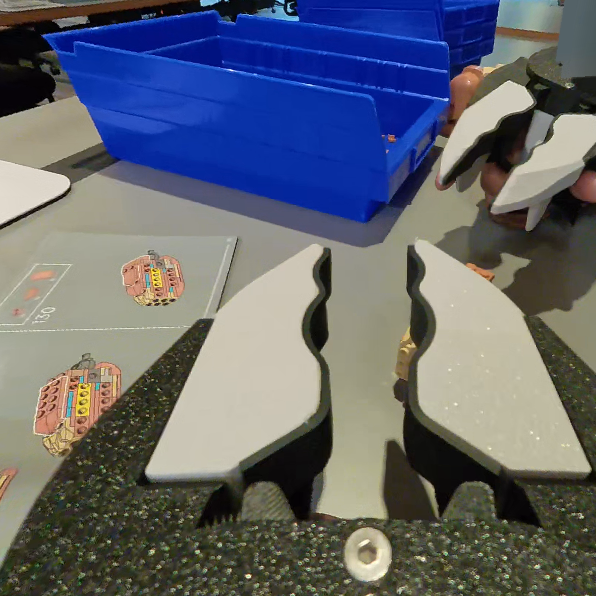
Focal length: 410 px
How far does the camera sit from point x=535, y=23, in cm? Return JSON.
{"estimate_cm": 147.9}
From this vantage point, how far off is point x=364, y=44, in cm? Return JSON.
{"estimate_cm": 41.0}
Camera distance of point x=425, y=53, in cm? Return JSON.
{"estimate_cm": 38.1}
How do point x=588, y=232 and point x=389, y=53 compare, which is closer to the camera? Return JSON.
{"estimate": "point x=588, y=232"}
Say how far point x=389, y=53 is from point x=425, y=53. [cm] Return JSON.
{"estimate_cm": 4.0}
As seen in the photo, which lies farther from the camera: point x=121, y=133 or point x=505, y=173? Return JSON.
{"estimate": "point x=121, y=133"}
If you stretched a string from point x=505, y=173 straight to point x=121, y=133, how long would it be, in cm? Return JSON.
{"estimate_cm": 33.1}
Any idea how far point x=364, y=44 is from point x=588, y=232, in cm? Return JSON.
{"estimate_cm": 29.6}
